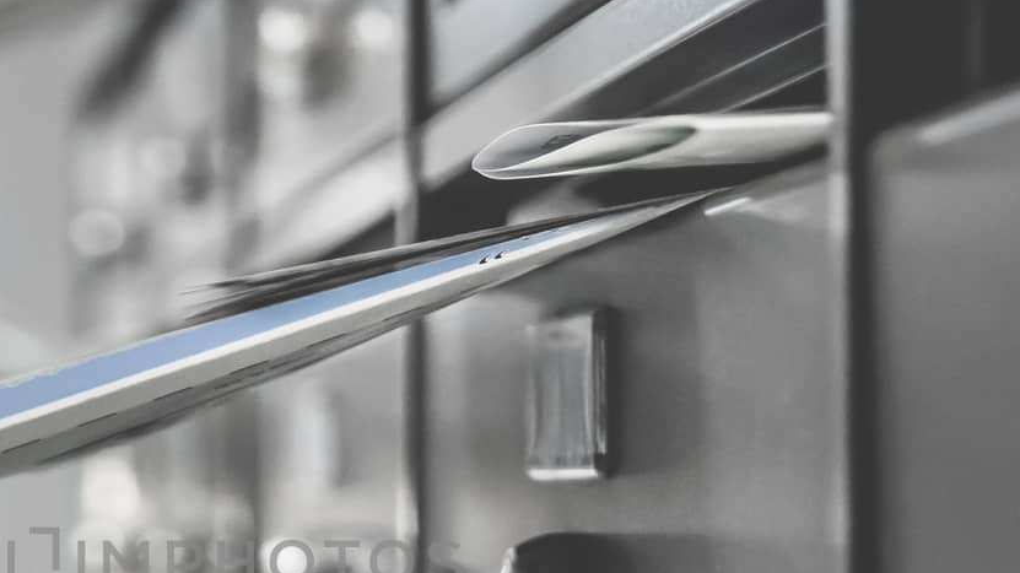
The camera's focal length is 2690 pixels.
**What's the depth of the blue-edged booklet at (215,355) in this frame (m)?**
0.554 meters, roughly.

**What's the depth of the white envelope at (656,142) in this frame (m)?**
0.523 meters, roughly.

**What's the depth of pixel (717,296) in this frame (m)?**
0.571 meters, roughly.

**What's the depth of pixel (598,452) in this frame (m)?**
0.618 meters, roughly.

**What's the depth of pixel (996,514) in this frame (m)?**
0.484 meters, roughly.

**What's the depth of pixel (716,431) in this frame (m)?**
0.572 meters, roughly.

